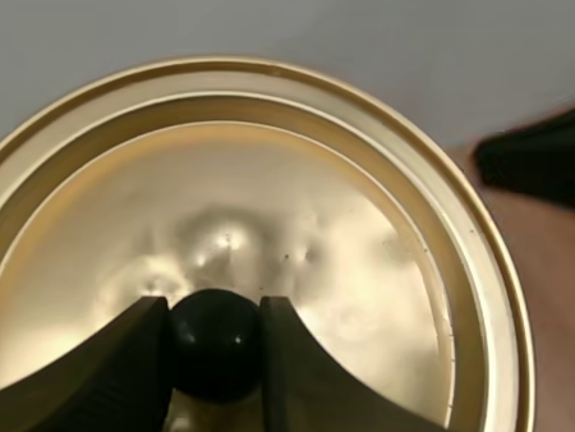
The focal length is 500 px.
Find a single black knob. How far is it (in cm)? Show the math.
Pixel: (216, 345)
Opposite edges: (214, 289), (214, 401)
Size in pixels = 401 - 289 = 112 px
Actual size ≈ 2.6 cm
Distance = focal length · actual size / size in pixels = 500 · 2.6 / 112 = 11.6 cm
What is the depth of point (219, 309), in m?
0.117
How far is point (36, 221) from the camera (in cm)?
14.7
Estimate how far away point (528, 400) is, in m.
0.130
